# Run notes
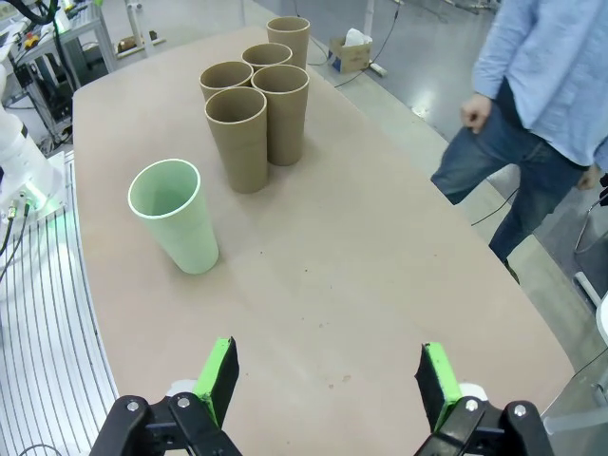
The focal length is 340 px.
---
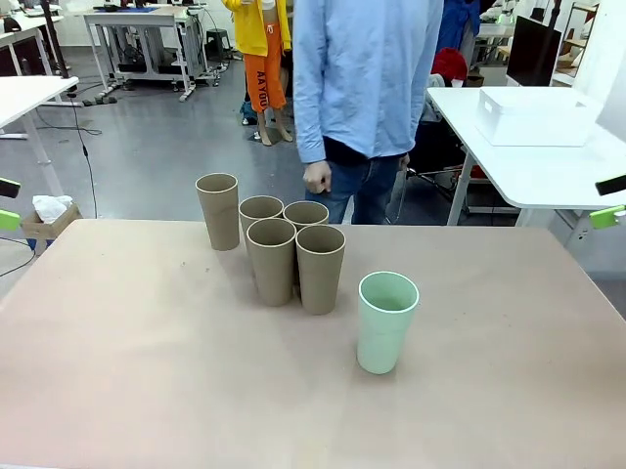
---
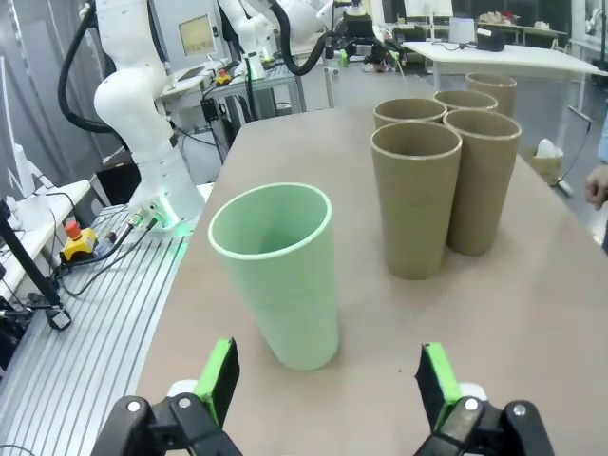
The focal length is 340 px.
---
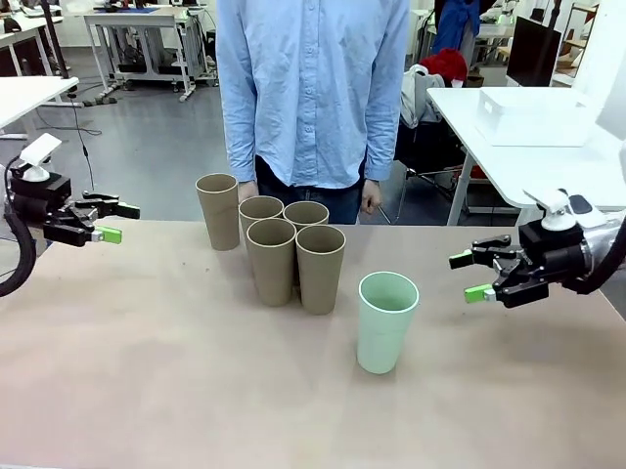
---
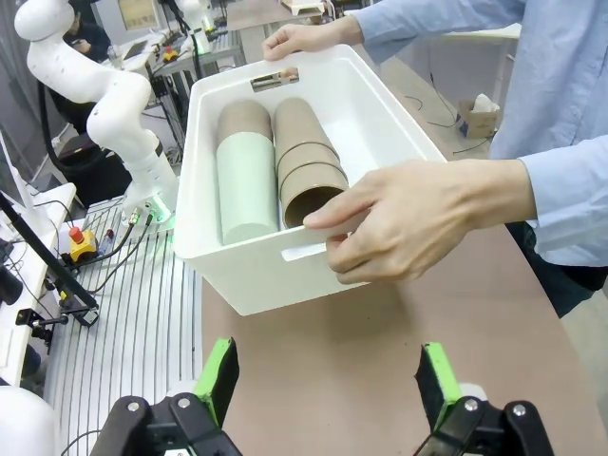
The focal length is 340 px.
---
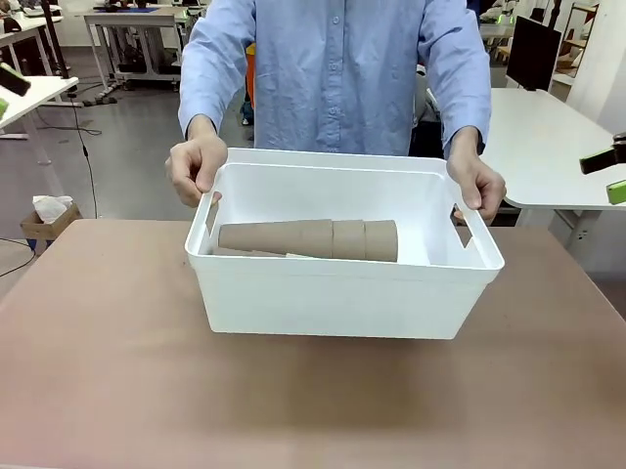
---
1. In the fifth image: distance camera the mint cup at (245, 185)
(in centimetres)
Around 39.7 centimeters.
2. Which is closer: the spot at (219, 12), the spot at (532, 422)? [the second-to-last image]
The spot at (532, 422).
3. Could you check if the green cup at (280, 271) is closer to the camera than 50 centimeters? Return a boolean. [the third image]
True
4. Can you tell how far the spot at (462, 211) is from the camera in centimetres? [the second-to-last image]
Around 24.3 centimeters.
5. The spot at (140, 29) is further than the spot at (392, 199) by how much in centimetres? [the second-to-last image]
Around 247.6 centimeters.
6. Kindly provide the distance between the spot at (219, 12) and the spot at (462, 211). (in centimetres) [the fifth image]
Around 330.3 centimeters.
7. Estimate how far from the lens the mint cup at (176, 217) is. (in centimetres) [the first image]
Around 35.3 centimeters.
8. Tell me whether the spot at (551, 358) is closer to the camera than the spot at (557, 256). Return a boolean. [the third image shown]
True
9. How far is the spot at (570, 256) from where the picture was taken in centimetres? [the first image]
Around 153.9 centimeters.
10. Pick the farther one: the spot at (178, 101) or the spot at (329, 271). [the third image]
The spot at (178, 101).
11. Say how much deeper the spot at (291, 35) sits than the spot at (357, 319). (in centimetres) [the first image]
Around 11.6 centimeters.
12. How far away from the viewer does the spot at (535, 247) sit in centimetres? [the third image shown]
Around 37.3 centimeters.
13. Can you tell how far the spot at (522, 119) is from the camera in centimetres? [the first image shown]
Around 65.8 centimeters.
